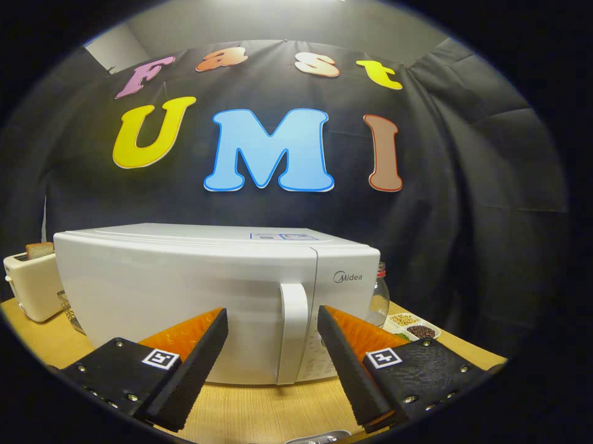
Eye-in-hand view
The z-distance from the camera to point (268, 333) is 15.9 centimeters.
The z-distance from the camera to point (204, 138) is 49.6 centimeters.
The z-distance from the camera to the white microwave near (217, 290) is 15.0 centimeters.
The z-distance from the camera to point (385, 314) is 23.4 centimeters.
